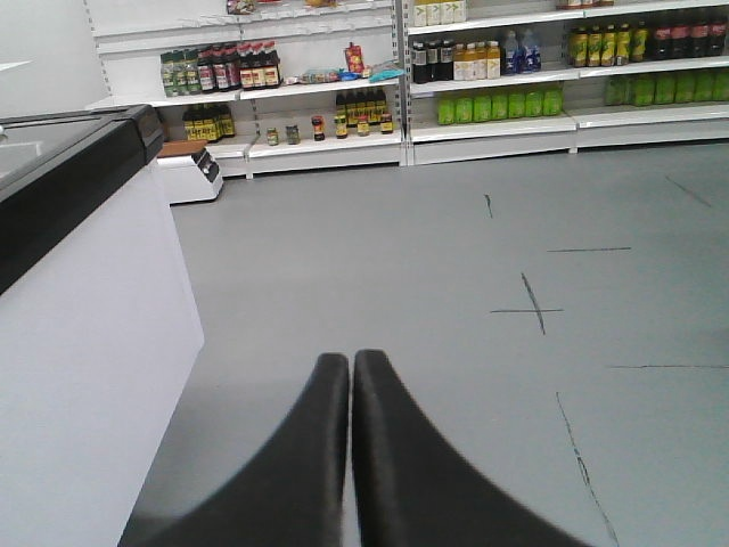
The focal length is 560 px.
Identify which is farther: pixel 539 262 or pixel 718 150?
pixel 718 150

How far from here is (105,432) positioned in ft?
2.639

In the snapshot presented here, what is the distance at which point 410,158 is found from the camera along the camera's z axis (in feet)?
10.771

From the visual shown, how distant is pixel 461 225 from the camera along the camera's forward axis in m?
2.467

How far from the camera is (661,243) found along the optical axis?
7.014 feet

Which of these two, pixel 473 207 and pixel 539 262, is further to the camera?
pixel 473 207

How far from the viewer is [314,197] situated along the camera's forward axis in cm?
295.8

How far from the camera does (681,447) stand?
4.411 feet

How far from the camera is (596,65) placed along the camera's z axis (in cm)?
312.5

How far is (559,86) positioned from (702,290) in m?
1.716

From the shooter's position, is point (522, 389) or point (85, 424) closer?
point (85, 424)

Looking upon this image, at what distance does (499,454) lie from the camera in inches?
54.60

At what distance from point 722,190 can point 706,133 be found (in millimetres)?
740

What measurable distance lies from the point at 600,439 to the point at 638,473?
0.379 feet

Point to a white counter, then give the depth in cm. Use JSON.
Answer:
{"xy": [70, 342], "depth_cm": 72.9}

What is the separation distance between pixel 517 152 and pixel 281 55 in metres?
1.535

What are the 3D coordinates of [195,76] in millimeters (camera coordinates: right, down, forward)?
(-912, -1016, 3330)

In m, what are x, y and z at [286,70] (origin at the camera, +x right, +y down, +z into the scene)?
(-0.398, -1.118, 3.515)
